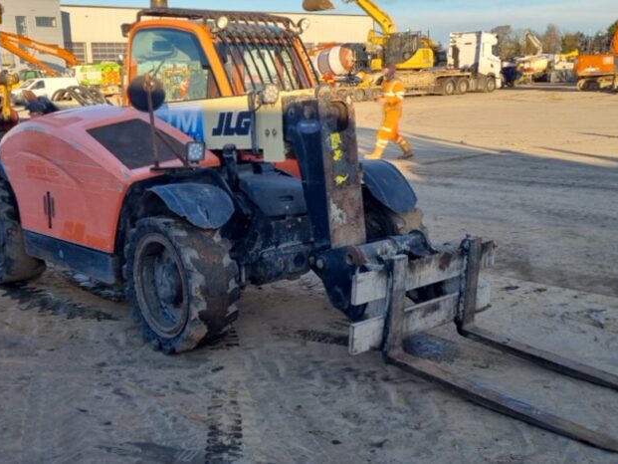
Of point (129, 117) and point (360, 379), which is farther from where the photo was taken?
point (129, 117)

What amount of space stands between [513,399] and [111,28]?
6384 cm

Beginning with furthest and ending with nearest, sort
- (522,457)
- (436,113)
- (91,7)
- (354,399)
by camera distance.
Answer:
1. (91,7)
2. (436,113)
3. (354,399)
4. (522,457)

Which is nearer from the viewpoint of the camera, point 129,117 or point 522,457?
point 522,457

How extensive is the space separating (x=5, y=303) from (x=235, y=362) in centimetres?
257

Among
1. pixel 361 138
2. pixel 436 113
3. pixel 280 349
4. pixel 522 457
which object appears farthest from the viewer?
pixel 436 113

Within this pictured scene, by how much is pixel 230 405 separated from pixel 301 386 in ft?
1.49

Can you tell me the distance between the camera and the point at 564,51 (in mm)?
70933

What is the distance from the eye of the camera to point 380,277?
449 cm

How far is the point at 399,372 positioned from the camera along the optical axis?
4721 millimetres

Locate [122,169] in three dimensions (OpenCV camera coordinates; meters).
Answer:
(-1.27, -0.42, 5.33)

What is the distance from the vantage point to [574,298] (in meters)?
6.15

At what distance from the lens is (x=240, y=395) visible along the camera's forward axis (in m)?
4.49

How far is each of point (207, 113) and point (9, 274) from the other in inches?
104

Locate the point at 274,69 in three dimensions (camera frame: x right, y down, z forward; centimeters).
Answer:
(-28, -130, 628)

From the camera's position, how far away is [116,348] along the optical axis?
5307 mm

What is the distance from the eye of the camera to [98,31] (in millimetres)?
62961

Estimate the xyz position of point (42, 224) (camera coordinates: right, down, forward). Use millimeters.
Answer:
(-2149, -60, 6275)

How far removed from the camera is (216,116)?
18.0ft

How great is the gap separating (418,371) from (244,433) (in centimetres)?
104

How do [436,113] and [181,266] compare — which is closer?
[181,266]

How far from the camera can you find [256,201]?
17.3 feet

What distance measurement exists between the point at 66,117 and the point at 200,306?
7.22 feet
